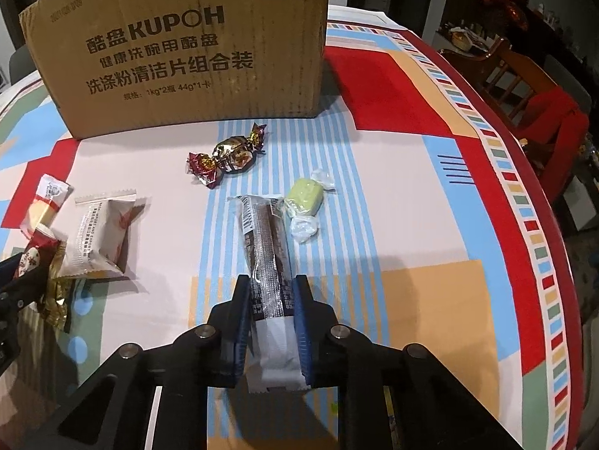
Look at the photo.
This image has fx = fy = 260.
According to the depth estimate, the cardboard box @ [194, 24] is 5 inches from the camera.
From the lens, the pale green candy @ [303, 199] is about 6 inches away.
